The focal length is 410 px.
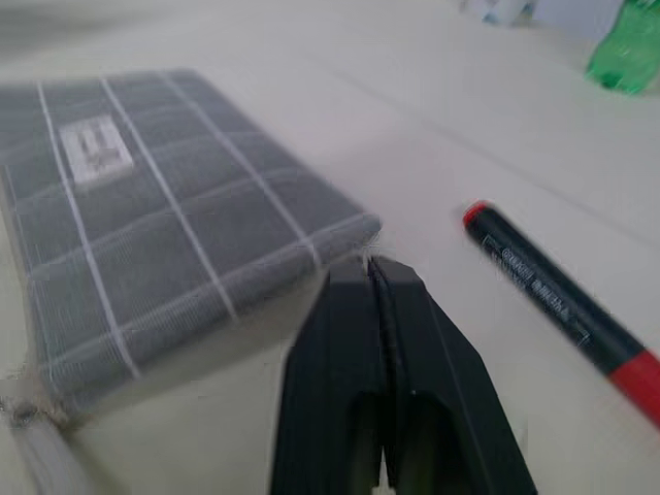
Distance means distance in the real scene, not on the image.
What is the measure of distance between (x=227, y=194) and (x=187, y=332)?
0.065 metres

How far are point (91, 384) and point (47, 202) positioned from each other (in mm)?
93

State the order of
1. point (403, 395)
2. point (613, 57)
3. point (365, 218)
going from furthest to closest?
point (613, 57) > point (365, 218) > point (403, 395)

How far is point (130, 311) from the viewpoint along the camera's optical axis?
136mm

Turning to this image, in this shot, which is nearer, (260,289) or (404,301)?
(404,301)

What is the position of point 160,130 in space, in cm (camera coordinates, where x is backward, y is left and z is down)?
(-21.6, 8.7, -6.2)

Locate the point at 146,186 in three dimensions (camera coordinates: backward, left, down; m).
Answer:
(-0.181, 0.079, -0.027)

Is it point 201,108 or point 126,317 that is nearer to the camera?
point 126,317

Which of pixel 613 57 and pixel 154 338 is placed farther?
pixel 613 57

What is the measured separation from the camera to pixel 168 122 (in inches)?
8.77

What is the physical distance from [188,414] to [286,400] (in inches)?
3.57

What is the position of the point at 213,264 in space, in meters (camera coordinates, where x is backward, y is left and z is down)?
(-0.150, 0.041, 0.006)

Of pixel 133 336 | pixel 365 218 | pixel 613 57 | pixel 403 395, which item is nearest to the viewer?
pixel 403 395

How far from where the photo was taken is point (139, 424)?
0.426ft

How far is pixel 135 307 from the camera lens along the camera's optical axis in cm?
13.7

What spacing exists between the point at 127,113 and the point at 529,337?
0.236 meters

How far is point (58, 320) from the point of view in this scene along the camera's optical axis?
13.3 centimetres

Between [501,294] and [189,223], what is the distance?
0.144 m

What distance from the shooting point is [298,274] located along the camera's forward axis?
15.6 cm

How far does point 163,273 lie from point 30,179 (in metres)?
0.096

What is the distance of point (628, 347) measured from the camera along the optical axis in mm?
163

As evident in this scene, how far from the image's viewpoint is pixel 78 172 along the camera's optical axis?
18.9 centimetres

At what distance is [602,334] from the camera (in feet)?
0.553
